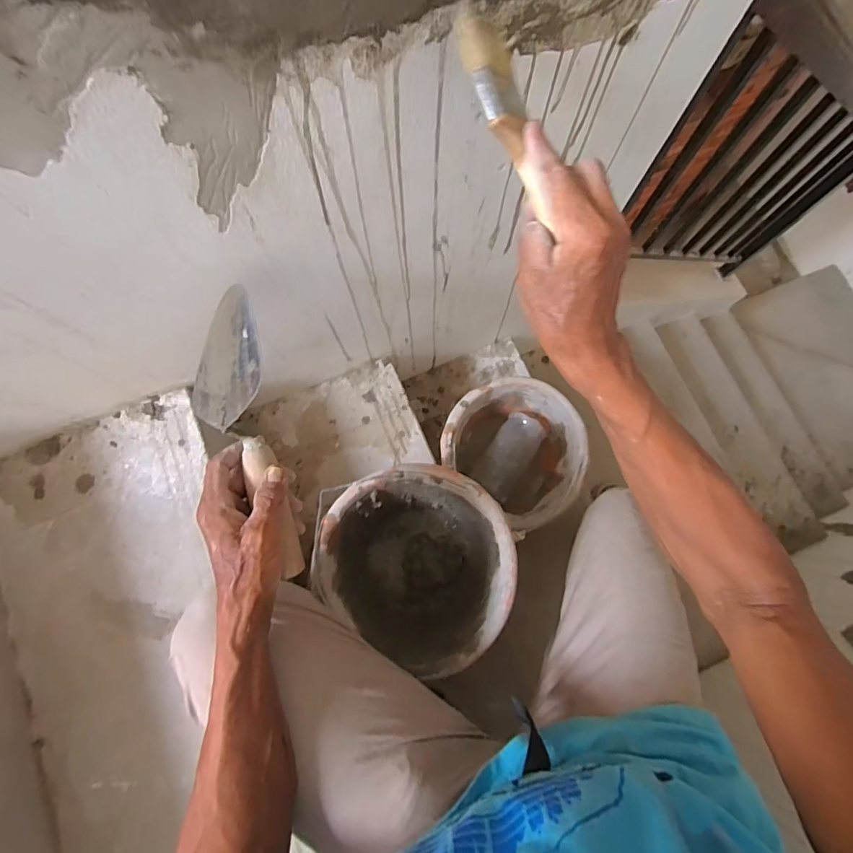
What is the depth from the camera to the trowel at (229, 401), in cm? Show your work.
Opposite edges: (229, 287), (289, 579)
True size across the line of sight ~ 26.7 cm
Apparent size = sqrt((289 - 229)**2 + (579 - 287)**2) = 298 px
Focal length ~ 450 px
Depth = focal length * true size / apparent size = 450 * 26.7 / 298 = 40.3 cm
